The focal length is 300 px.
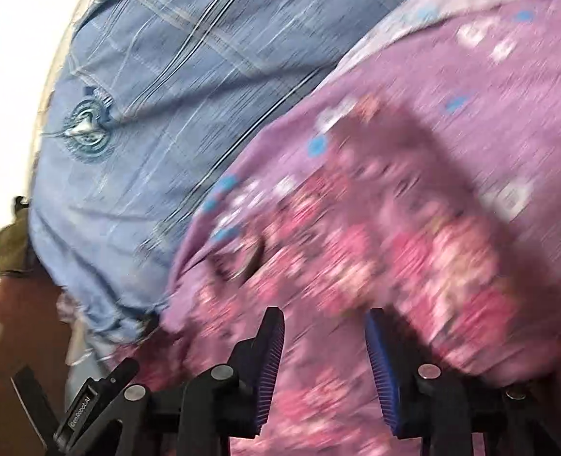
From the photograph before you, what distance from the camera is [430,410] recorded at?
58mm

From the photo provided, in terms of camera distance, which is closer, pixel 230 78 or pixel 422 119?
pixel 422 119

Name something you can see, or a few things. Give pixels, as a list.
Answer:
- garment (365, 235)

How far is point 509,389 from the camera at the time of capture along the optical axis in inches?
2.27

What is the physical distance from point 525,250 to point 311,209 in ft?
0.558

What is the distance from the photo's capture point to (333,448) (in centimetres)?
11.5

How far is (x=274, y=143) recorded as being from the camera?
0.997 feet

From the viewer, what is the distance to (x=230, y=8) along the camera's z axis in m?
0.260

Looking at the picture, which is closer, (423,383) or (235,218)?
(423,383)

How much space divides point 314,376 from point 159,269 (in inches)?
15.58

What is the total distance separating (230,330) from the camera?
0.836 feet

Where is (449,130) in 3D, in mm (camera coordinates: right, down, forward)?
(97, -59, 147)

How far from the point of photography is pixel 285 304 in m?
0.207

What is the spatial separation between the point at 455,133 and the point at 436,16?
0.427ft

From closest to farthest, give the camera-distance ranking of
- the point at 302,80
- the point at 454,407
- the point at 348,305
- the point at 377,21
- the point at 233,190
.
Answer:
1. the point at 454,407
2. the point at 348,305
3. the point at 377,21
4. the point at 302,80
5. the point at 233,190

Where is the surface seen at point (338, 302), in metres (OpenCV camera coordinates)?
(0.032, 0.042, 0.162)

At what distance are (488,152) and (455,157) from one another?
0.020 metres

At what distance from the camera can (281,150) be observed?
0.306m
